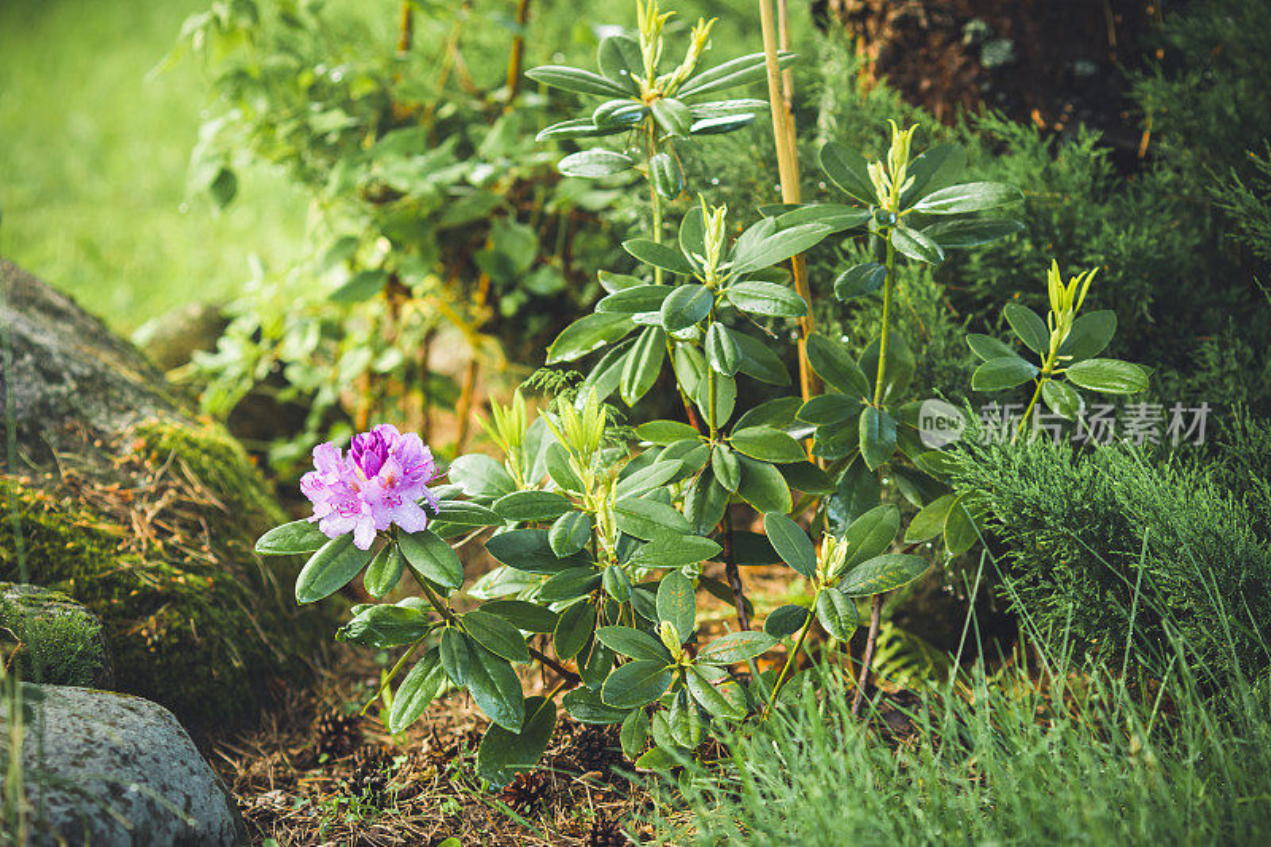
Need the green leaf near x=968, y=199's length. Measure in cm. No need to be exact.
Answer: 10
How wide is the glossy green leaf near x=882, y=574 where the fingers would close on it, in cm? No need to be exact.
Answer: 3
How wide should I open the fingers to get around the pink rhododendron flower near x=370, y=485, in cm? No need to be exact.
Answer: 11
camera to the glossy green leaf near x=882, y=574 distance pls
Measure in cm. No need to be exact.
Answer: 99
